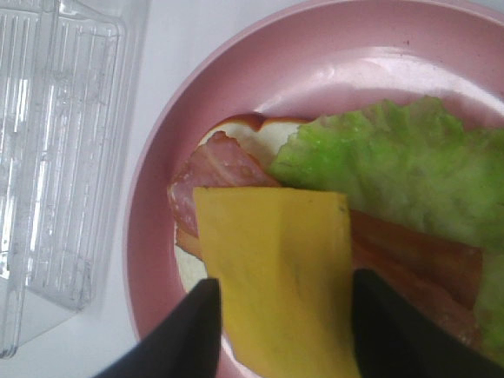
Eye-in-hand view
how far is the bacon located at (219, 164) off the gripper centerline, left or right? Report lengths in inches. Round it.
left by 1 in

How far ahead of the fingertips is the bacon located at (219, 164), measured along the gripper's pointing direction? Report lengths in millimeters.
about 67 mm

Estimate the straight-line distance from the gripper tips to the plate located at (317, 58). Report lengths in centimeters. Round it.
about 11 cm

